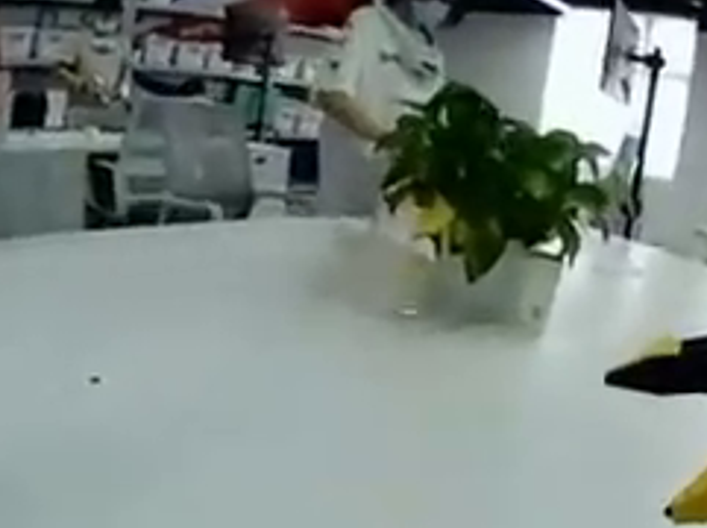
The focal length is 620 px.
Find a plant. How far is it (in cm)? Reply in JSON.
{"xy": [488, 180], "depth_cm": 83.4}
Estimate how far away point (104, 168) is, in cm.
285.7
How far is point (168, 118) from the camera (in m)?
2.71
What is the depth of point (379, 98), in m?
1.61
